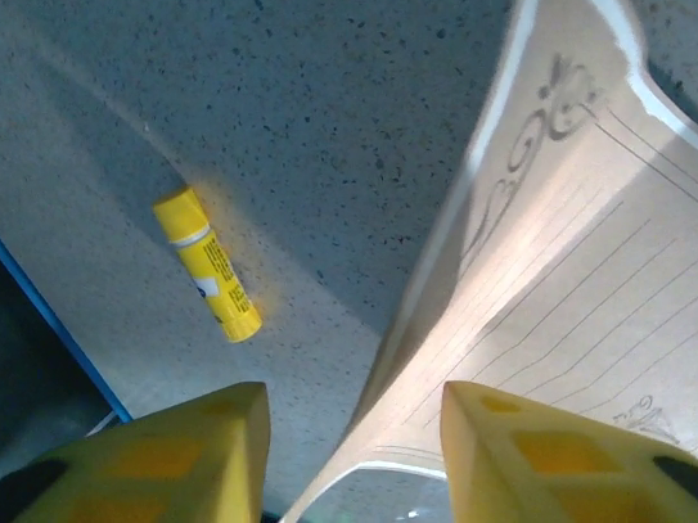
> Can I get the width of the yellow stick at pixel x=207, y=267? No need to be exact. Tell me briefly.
About 2 cm, judging by the image.
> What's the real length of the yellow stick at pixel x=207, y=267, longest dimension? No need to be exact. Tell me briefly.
Around 10 cm long.
